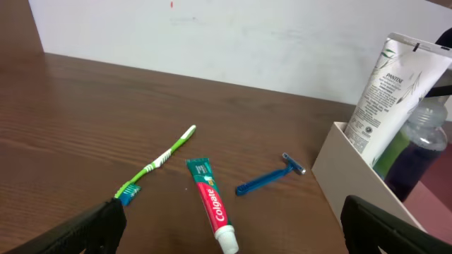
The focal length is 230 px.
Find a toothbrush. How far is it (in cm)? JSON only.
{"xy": [129, 190], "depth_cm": 27.7}
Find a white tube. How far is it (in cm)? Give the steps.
Location: (413, 63)
Edges: (370, 77), (413, 110)
Apparent size = √((413 - 370)² + (110 - 77)²) = 54 px
Actual size ≈ 5.7 cm
Distance from the camera = focal length × actual size / apparent size = 230 × 5.7 / 54 = 24.3 cm
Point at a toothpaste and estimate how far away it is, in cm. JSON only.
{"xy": [198, 165], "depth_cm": 32.4}
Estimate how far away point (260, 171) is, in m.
0.348
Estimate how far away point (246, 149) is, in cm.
38.8
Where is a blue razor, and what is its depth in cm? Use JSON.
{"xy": [258, 183], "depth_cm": 31.9}
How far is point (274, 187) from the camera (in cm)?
32.4
